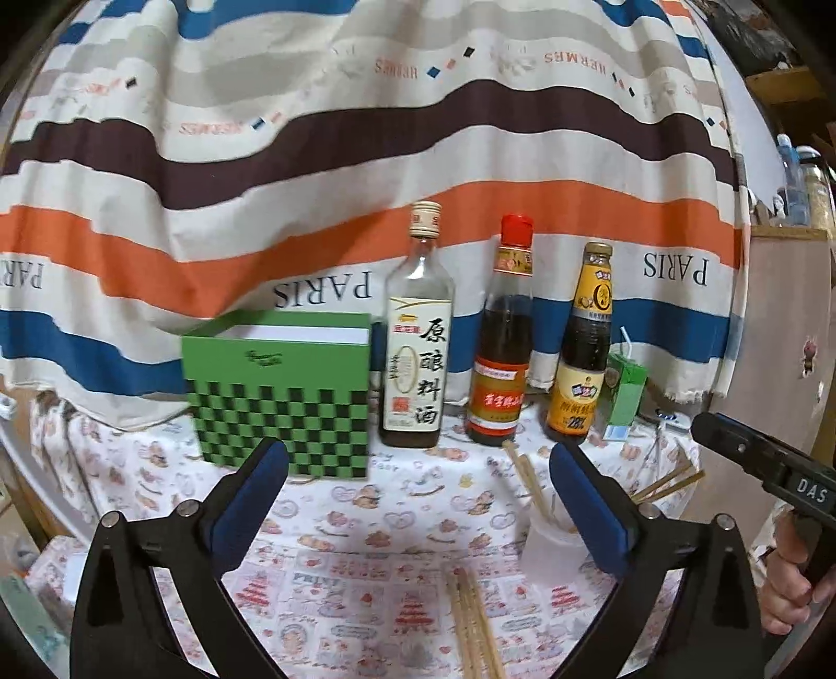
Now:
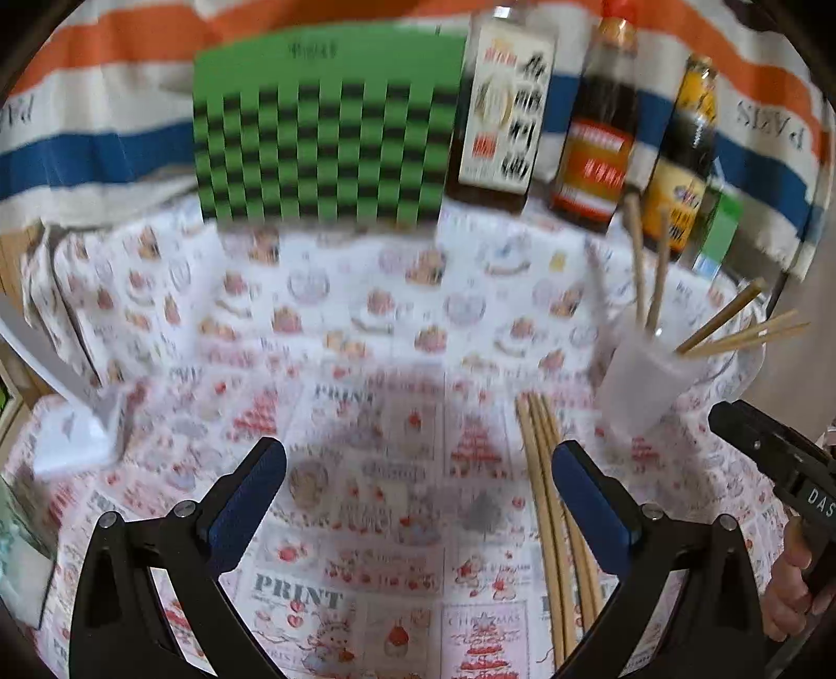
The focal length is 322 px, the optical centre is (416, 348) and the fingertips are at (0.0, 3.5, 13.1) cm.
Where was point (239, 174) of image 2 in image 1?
[225, 437]
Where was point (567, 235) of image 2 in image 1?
[472, 459]
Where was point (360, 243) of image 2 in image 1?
[317, 483]
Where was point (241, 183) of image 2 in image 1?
[227, 445]
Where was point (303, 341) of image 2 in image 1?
[283, 540]
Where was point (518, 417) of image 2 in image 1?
[448, 589]
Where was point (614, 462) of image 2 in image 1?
[533, 611]
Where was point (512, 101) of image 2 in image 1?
[418, 365]
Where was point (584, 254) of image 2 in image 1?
[488, 470]
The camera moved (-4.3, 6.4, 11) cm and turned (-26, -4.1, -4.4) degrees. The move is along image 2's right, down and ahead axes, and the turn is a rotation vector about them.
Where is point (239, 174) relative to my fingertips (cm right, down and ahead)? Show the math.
Match in image 1: (225, 437)
Lens distortion: too large to triangulate
Estimated depth ~ 16.5 cm
Right of the camera ~ -11.7 cm
Down from the camera ~ -11.5 cm
From the fingertips = (right, down, depth) - fingertips = (-11.7, -11.5, 16.5) - (0.0, 3.5, 13.1) = (-11.7, -15.0, 3.4) cm
Between the fingers? no
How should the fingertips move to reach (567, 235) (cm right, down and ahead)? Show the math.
Match in image 1: (472, 459)
Lens distortion: too large to triangulate
Estimated depth ~ 22.9 cm
Right of the camera ~ 12.3 cm
Down from the camera ~ -9.2 cm
From the fingertips = (right, down, depth) - fingertips = (12.3, -9.2, 22.9) - (0.0, 3.5, 13.1) = (12.3, -12.7, 9.8) cm
Between the fingers? no
